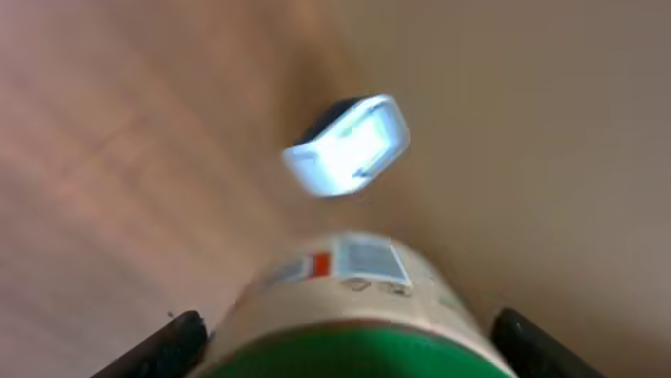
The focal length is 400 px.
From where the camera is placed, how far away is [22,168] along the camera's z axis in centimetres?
32.3

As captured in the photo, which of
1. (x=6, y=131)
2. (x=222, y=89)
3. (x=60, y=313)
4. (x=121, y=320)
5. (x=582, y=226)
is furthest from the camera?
(x=582, y=226)

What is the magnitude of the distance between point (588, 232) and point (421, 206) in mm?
274

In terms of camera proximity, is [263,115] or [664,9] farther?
[263,115]

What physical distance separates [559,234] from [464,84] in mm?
290

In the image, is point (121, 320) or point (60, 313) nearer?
point (60, 313)

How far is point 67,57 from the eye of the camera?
34.3 cm

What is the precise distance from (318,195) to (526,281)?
1.469 ft

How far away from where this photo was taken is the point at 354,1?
489 millimetres

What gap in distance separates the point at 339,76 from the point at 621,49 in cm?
35.0

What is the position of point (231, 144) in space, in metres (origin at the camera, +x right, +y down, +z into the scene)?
(-0.118, -0.051, 0.462)

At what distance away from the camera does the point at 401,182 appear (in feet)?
2.342

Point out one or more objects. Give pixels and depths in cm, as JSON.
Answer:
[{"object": "green-capped canister", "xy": [352, 290], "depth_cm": 6.5}]

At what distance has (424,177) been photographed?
0.664 m

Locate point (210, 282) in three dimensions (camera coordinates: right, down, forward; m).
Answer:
(-0.139, 0.104, 0.446)

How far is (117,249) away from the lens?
0.376 m

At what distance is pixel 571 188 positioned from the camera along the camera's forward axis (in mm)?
514

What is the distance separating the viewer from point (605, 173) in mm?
469
